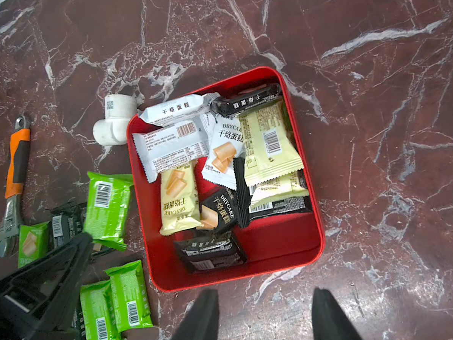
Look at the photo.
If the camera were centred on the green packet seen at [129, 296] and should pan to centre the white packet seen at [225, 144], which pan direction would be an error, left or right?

Left

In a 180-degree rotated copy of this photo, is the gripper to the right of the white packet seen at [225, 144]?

No

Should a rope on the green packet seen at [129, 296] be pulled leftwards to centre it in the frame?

No

